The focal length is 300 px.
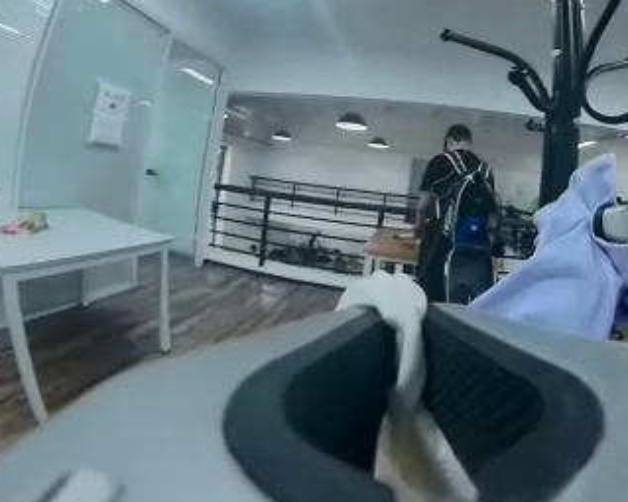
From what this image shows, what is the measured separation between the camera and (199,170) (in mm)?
3274

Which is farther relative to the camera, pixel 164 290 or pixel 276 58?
pixel 276 58

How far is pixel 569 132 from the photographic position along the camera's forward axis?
0.852 feet

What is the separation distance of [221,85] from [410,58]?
2165 millimetres

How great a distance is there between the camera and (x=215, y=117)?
315.7 centimetres

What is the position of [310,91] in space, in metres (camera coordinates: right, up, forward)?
(-0.109, 1.654, 2.852)

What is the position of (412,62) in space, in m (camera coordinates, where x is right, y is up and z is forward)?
(0.936, 1.895, 2.446)

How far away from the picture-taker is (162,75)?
2.33 m

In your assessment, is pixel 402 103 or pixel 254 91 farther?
pixel 254 91

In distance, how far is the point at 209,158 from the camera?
327.7cm

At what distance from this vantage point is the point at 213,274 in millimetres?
3336

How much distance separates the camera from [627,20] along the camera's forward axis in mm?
1265

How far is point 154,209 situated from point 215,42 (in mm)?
1912

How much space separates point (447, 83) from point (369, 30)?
106.6 cm

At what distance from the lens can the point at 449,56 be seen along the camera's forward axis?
2301mm

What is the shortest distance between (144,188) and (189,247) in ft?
3.09

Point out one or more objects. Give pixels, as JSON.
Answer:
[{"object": "cream cloth", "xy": [406, 329]}, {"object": "blue cloth", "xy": [573, 254]}]
